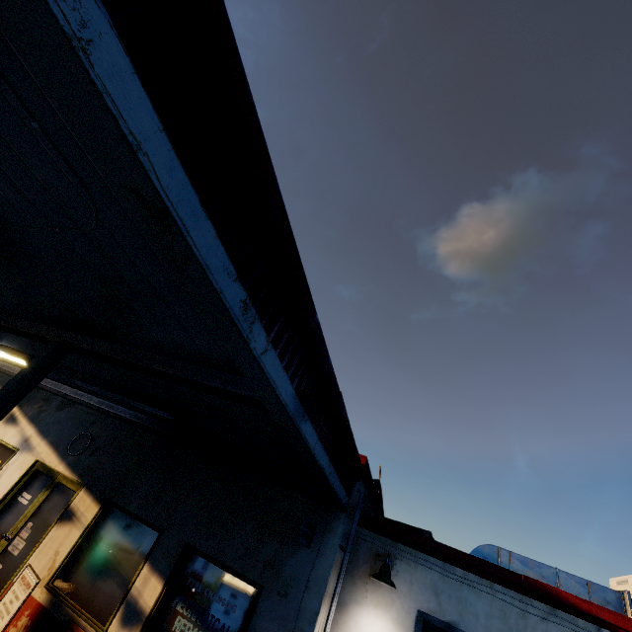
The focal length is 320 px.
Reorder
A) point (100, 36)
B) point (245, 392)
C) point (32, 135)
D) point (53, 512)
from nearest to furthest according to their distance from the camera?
point (100, 36) → point (32, 135) → point (245, 392) → point (53, 512)

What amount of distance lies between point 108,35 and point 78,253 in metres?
2.14

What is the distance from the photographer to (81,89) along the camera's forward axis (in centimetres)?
113

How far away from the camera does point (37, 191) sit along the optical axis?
7.41 ft

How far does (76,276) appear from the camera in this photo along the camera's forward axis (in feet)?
10.2

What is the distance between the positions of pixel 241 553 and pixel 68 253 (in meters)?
5.66

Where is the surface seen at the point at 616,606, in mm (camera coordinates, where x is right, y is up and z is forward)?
(5464, -5285, 5742)

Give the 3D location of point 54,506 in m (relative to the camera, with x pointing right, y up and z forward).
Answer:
(-5.86, -4.26, 7.09)

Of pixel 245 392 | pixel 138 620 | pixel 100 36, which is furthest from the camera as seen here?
pixel 138 620

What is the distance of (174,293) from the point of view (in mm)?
2635

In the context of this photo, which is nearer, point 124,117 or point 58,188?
point 124,117

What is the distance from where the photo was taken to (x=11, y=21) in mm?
1032

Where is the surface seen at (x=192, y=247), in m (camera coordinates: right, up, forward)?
(-0.62, 0.34, 1.59)

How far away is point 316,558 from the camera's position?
212 inches

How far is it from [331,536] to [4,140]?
21.4 feet

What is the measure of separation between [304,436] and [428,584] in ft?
15.1

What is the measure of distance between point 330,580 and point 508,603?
2938 mm

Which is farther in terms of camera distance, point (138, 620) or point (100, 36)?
point (138, 620)

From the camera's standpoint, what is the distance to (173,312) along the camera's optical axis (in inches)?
114

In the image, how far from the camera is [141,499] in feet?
22.0

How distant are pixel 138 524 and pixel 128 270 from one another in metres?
6.31

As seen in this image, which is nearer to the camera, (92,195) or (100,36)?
(100,36)

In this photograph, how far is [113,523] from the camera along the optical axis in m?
6.52
